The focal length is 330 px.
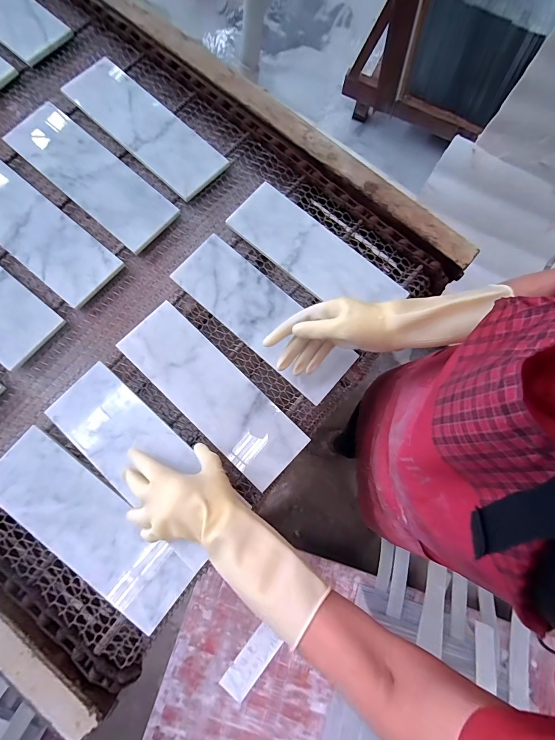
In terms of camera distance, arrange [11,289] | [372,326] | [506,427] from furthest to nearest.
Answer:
[11,289] → [372,326] → [506,427]

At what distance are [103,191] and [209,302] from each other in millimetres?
275

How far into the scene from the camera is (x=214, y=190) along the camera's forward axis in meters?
0.58

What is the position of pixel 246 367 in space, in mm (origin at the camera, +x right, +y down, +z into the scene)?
(-50, -4, 527)

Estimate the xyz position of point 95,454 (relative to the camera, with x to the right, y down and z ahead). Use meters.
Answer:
(-0.254, 0.119, 0.460)

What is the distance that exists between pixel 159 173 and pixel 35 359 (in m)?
0.37

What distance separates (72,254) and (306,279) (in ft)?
1.25

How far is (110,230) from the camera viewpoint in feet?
1.79

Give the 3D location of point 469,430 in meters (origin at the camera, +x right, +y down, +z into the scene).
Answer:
(0.132, 0.041, 0.225)

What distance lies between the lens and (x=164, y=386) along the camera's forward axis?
495 millimetres

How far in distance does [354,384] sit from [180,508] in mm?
318

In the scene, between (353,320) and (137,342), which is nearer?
(353,320)

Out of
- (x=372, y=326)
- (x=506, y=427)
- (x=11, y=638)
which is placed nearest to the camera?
(x=506, y=427)

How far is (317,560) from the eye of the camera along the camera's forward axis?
1005 mm

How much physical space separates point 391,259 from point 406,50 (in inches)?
65.66

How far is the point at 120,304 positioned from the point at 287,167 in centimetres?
38.9

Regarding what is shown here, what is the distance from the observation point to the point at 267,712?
35.81 inches

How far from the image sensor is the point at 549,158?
115.2 cm

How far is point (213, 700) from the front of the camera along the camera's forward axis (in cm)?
92.8

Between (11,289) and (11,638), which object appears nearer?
(11,638)

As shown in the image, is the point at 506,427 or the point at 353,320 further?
the point at 353,320

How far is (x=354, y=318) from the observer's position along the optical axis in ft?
1.27

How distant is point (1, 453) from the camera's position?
19.08 inches
